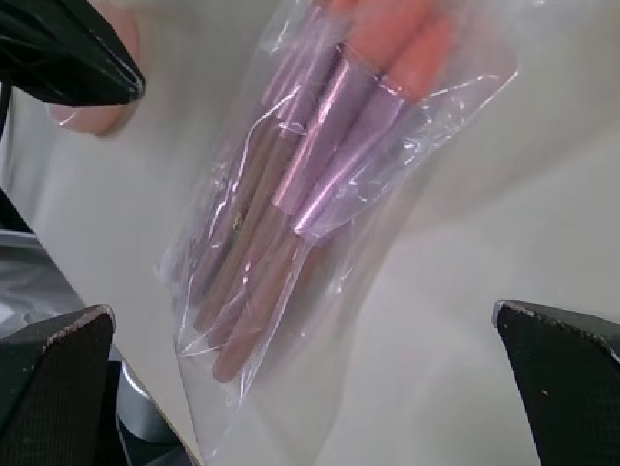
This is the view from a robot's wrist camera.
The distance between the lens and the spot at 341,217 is 14 cm.
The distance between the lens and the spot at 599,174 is 11 cm.
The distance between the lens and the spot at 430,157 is 13 cm.
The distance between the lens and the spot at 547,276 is 11 cm.
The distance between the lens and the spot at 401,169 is 13 cm.
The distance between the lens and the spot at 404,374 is 13 cm.
